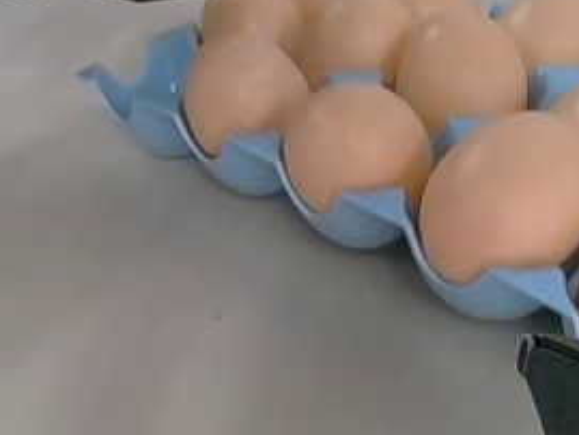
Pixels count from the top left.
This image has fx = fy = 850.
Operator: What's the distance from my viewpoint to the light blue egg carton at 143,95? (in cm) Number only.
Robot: 32.8
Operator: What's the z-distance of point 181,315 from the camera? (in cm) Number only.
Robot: 25.5
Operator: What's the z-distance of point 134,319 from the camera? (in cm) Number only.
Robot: 25.4
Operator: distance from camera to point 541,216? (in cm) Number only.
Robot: 23.1
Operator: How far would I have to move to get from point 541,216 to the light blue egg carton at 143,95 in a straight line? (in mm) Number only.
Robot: 162
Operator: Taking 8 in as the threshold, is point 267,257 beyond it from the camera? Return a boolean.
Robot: True
